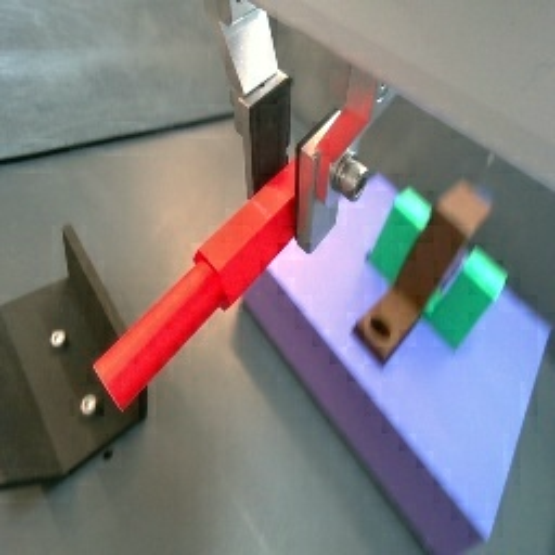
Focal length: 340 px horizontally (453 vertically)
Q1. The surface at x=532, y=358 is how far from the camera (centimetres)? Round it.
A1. 32 centimetres

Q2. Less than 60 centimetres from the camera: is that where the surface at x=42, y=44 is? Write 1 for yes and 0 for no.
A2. 1

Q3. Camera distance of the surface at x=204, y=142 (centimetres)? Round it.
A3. 48 centimetres

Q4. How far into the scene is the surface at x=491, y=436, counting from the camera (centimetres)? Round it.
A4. 26 centimetres

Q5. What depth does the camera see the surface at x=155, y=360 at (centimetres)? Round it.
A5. 12 centimetres

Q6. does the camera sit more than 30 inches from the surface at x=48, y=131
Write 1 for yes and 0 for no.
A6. 0

